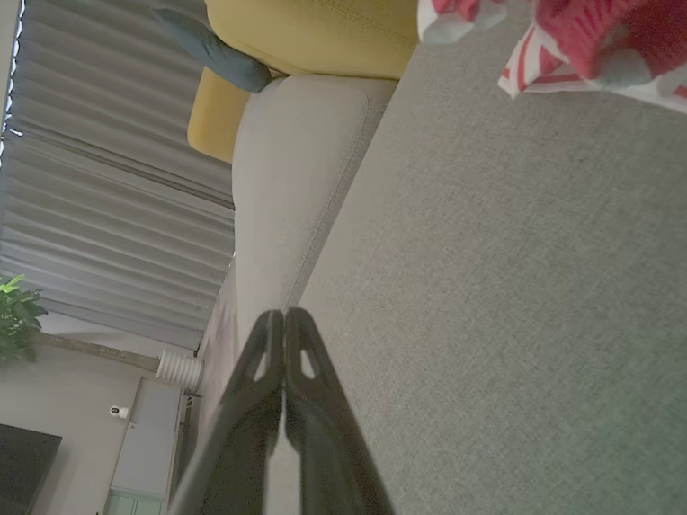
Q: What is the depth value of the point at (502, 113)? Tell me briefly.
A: The point at (502, 113) sits about 9.8 inches away.
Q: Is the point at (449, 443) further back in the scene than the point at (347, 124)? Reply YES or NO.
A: NO.
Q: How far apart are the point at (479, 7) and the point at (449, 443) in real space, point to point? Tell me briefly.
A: Around 6.8 inches.
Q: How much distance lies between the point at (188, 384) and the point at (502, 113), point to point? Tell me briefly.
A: Best guess: 145.1 inches.
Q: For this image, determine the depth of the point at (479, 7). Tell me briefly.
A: Approximately 5.8 inches.
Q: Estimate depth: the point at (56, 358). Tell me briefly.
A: Depth: 132.0 inches.
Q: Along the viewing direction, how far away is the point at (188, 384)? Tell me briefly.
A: Depth: 137.1 inches.
